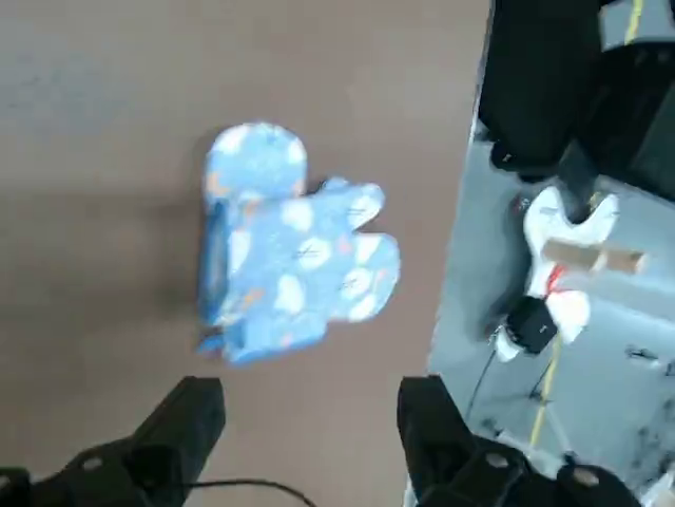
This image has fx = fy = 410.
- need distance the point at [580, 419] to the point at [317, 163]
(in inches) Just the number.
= 139.1
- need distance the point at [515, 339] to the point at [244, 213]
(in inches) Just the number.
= 74.5
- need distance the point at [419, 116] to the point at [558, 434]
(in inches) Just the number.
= 99.4
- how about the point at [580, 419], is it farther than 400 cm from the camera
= No
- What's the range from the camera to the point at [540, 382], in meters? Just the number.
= 2.602
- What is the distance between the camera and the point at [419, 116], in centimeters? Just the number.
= 53.7
